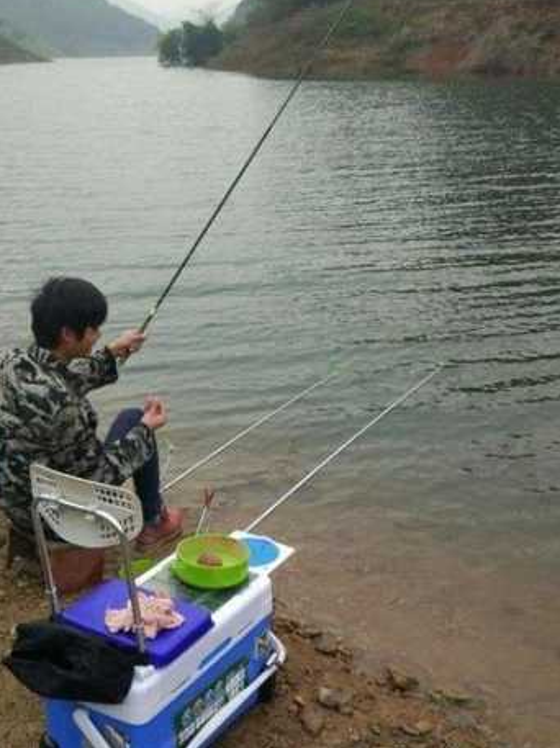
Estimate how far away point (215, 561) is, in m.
3.913
